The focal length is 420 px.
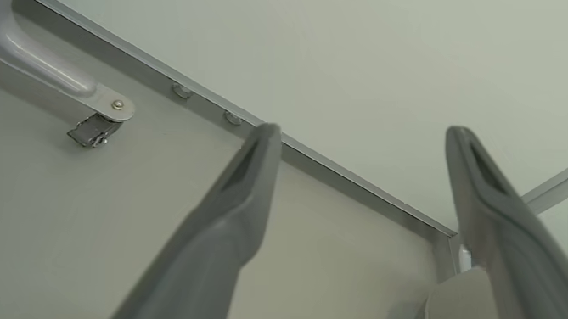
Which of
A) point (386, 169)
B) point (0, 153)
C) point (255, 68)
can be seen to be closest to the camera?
point (0, 153)

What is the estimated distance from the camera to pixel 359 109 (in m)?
0.705

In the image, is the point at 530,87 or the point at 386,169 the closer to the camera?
the point at 530,87

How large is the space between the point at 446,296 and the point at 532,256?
2.126 ft

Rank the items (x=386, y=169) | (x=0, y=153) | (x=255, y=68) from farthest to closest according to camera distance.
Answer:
(x=386, y=169), (x=255, y=68), (x=0, y=153)

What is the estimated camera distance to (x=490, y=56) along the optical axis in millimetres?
596

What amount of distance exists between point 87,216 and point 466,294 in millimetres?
543

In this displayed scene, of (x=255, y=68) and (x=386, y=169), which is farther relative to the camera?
(x=386, y=169)

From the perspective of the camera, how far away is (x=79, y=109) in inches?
26.08

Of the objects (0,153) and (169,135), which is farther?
(169,135)

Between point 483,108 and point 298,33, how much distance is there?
0.344 meters

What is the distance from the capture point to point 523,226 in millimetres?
70

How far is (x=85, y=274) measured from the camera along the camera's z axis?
545mm

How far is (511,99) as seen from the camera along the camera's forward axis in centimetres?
64.7

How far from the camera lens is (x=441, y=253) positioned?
945 mm

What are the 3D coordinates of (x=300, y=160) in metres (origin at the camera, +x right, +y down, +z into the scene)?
(0.039, 0.000, 0.875)

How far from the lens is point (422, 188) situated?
82.7cm

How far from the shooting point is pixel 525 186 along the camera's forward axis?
78.5cm

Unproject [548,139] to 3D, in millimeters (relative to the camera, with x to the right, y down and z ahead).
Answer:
(489, -34, 696)

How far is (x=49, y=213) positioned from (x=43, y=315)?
12.2 centimetres

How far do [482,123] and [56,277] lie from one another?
0.664 meters

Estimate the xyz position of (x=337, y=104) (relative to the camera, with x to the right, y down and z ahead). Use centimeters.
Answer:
(9.5, -9.6, 70.6)

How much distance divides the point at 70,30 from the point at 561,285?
0.814 m
